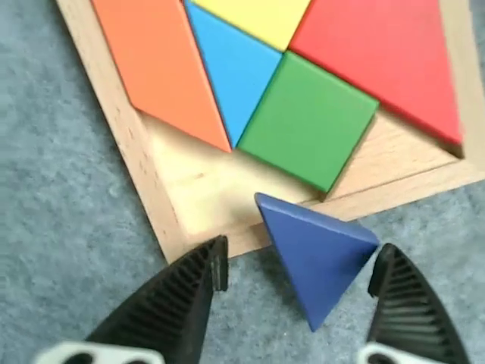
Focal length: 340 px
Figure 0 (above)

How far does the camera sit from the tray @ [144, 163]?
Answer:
Approx. 0.11 m.
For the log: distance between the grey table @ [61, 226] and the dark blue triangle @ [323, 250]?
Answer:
Approx. 0.09 m.
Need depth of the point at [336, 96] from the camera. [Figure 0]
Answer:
Approx. 0.11 m.
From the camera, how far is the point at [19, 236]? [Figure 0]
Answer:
Approx. 0.12 m.
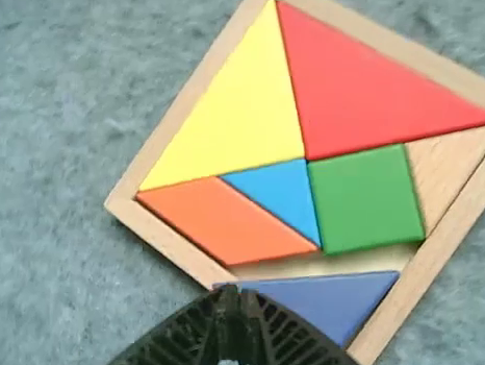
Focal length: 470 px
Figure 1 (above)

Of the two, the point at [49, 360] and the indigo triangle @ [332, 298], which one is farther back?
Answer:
The point at [49, 360].
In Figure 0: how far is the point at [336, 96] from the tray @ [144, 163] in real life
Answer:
Approx. 0.07 m.
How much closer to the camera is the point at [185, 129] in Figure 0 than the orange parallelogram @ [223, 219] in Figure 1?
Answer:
0.07 m.
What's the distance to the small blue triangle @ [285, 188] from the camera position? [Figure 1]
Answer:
Approx. 0.17 m.
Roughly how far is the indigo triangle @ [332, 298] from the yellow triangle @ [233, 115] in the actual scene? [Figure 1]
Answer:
Approx. 0.08 m.
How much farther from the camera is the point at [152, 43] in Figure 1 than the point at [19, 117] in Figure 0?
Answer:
0.10 m.
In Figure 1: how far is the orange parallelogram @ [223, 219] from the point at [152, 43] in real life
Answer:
Approx. 0.09 m.
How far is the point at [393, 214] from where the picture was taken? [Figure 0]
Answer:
Approx. 0.13 m.
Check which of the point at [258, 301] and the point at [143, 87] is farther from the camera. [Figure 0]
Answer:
The point at [258, 301].
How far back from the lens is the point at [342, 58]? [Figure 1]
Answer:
Approx. 0.18 m.
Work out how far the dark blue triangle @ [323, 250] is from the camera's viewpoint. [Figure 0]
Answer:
Approx. 0.11 m.
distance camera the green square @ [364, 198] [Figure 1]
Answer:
Approx. 0.16 m.
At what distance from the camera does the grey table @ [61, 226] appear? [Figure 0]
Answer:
Approx. 0.12 m.
